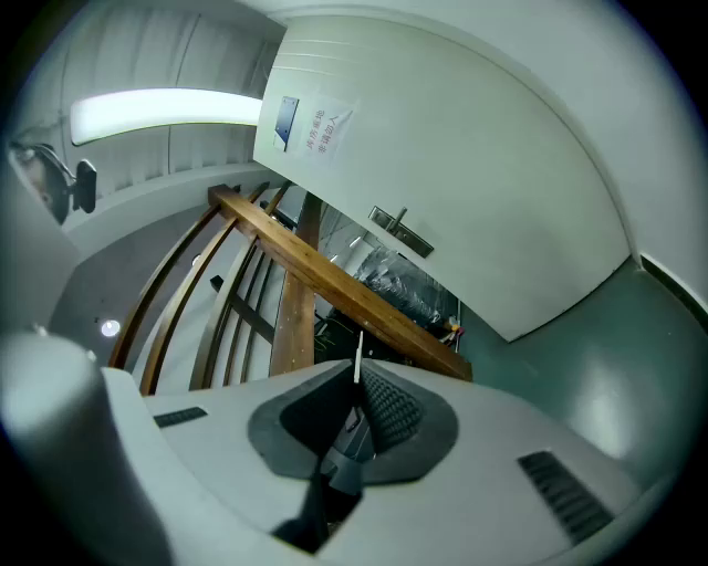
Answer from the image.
Operator: Locate the door handle and estimate the distance from the camera (meters).
Robot: 401,231, 0.77m
